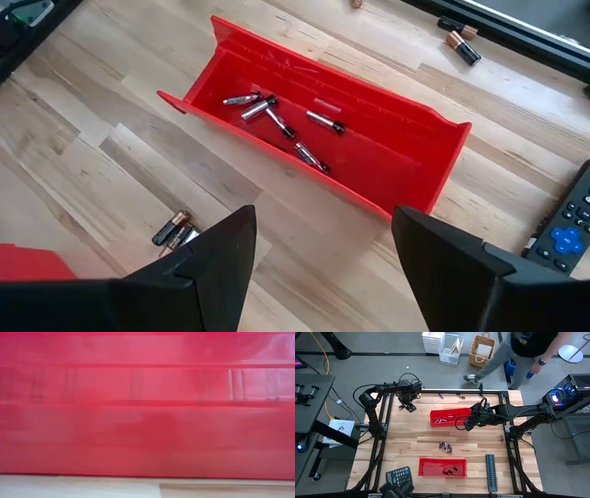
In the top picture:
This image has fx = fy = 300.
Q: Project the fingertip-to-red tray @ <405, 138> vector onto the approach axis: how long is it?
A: 8 inches.
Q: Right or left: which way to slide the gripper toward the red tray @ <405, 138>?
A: Right.
